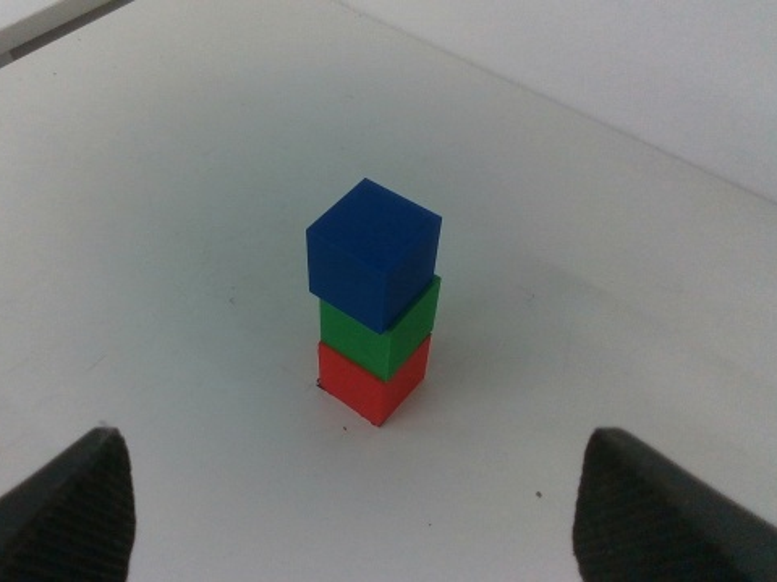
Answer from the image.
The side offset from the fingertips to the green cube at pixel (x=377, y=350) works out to 3 cm right.
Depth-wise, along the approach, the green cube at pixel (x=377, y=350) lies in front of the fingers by 27 cm.
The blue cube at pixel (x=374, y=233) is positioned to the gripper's right.
